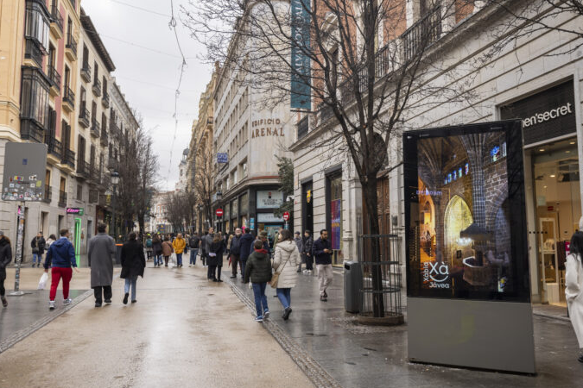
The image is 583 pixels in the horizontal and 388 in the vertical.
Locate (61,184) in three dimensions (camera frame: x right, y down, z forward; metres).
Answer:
(-15.88, -0.63, 34.63)

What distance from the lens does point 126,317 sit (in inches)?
380

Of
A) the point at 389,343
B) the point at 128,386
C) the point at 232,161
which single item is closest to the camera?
the point at 128,386

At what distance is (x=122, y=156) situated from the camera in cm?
4164

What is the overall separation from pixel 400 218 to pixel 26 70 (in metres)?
21.6

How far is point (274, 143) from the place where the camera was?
38.1 m

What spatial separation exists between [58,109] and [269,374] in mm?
32128

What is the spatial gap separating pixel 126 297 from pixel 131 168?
1230 inches

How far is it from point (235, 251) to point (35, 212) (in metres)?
16.3

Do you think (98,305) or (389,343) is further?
(98,305)

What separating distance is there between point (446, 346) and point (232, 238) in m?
12.8

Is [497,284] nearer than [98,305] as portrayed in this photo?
Yes

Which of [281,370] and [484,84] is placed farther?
[484,84]

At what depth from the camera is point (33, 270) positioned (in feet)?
74.4

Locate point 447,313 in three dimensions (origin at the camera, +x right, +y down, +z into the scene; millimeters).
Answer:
(1831, 1400, 5739)

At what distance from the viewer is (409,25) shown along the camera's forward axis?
47.2 feet

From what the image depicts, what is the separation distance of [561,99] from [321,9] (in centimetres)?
529

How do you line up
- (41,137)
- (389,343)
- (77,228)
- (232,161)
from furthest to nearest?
(232,161) → (77,228) → (41,137) → (389,343)

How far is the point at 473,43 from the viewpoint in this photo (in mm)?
11952

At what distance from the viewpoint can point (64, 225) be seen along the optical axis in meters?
34.3

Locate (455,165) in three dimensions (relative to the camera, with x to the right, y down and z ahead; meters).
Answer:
(2.00, -0.35, 5.97)

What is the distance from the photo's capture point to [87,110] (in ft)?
135

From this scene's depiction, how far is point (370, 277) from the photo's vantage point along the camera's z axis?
9375 millimetres
